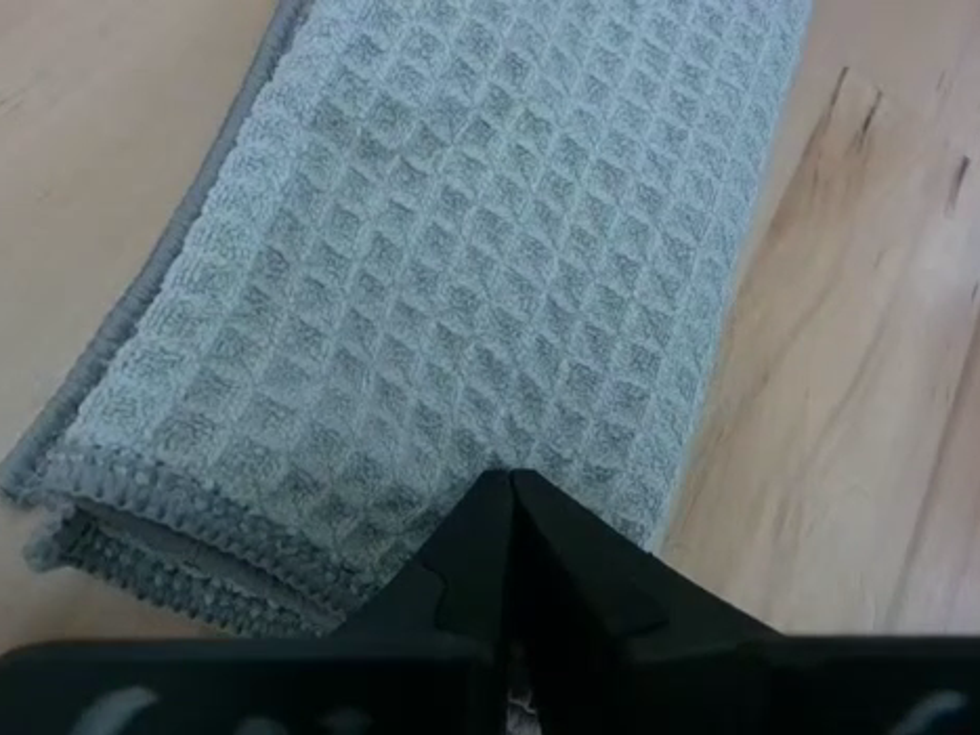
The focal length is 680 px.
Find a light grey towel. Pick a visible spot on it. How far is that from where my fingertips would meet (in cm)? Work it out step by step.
Where the fingertips would meet: at (503, 504), depth ≈ 11.0 cm
Light grey towel: at (418, 313), depth ≈ 9.9 cm
Ahead = object depth - fingertip depth = 9.9 - 11.0 = -1.1 cm
Right of the fingertips ≈ -1.3 cm
Down from the fingertips ≈ -3.0 cm
Straight-line distance = √(ahead² + right² + down²) = √((-1.1)² + (-1.3)² + (-3.0)²) = 3.4 cm
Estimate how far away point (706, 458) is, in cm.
10.9
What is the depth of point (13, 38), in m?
0.09
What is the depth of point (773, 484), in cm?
11.1
